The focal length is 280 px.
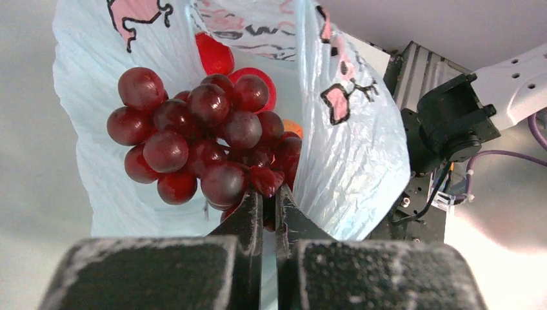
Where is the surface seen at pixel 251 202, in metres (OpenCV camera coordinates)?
(-0.010, 0.019, 0.111)

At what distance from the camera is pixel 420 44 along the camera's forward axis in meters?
0.607

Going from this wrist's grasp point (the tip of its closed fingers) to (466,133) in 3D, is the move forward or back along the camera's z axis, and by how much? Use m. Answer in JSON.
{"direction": "forward", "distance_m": 0.167}

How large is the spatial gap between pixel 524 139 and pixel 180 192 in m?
0.665

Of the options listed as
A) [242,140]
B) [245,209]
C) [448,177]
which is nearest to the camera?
[245,209]

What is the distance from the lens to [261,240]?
76mm

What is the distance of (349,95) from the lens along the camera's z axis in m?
0.143

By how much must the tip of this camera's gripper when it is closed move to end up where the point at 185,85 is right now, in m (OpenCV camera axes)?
(-0.054, -0.062, 0.022)

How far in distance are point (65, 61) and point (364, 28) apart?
1.992 ft

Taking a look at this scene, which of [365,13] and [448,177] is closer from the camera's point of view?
[448,177]

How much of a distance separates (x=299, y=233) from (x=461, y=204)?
0.452m

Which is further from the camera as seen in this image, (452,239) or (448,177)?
(448,177)

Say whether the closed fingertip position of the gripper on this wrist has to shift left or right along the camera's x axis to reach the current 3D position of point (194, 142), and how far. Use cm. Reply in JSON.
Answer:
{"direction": "left", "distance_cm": 3.9}

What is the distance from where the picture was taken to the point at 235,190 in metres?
0.123

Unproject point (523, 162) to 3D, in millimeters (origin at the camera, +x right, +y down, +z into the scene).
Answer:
(455, 13, 504)

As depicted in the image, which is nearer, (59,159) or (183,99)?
(183,99)

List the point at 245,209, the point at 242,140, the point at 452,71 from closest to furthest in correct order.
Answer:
the point at 245,209, the point at 242,140, the point at 452,71

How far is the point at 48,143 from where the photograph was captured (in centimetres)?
33.7

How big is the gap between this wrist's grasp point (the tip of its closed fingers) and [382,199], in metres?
0.061

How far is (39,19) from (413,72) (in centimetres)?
66.2

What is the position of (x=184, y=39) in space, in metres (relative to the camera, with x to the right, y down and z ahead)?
(-0.054, -0.068, 0.163)

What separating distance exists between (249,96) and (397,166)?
9.1 cm

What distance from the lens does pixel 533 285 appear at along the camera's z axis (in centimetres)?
38.7

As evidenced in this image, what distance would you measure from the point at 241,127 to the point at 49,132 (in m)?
0.340

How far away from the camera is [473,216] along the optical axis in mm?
423

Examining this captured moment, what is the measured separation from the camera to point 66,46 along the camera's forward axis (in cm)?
17.0

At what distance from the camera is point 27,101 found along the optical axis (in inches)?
14.07
